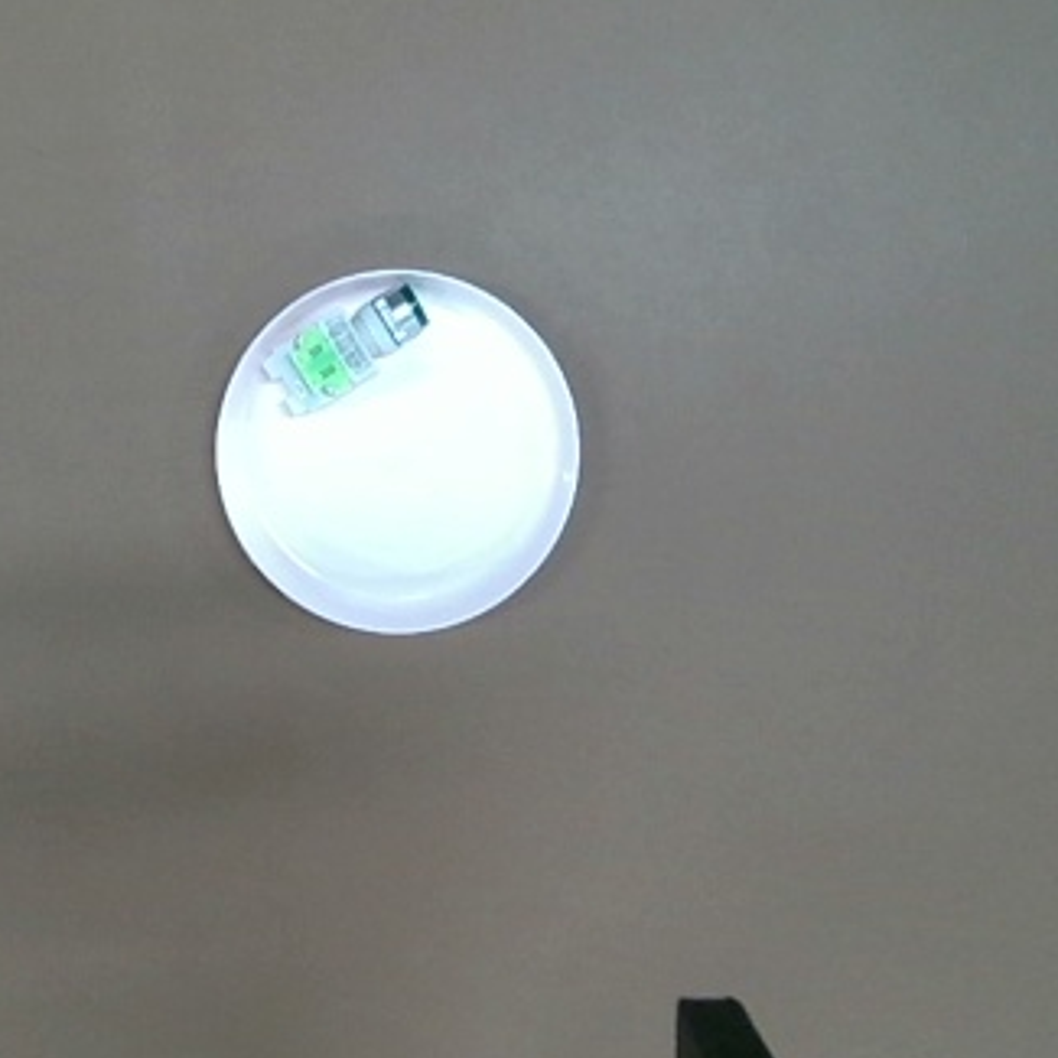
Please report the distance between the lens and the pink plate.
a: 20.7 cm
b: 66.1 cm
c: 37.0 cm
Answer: b
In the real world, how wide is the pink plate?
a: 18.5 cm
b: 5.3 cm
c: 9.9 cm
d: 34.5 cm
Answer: a
